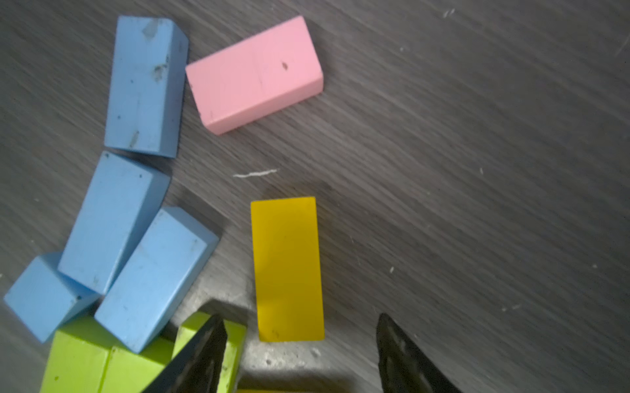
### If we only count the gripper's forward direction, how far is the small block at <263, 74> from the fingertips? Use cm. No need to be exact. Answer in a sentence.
Counting only the direction the gripper points, the small block at <263, 74> is ahead of the jaw tips by 5 centimeters.

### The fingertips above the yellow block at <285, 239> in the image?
No.

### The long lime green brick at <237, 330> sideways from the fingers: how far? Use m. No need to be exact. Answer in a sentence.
I need to move sideways to line up with the long lime green brick at <237, 330>, and the move is 0.03 meters to the left.

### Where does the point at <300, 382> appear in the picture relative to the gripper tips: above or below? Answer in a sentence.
The point at <300, 382> appears below the gripper tips in the picture.

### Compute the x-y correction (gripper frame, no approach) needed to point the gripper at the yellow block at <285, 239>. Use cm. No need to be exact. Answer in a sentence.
The sideways and vertical offset from the gripper's axis to the yellow block at <285, 239> is 1 centimeter to the left and 3 centimeters up.

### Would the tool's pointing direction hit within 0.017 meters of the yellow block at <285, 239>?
no

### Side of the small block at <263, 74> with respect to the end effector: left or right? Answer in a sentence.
To bring the tool in line with the small block at <263, 74>, nudge it left.

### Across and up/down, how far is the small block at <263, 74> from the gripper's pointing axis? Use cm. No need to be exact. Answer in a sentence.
The in-plane displacement from the gripper axis to the small block at <263, 74> amounts to 2 centimeters to the left and 9 centimeters up.

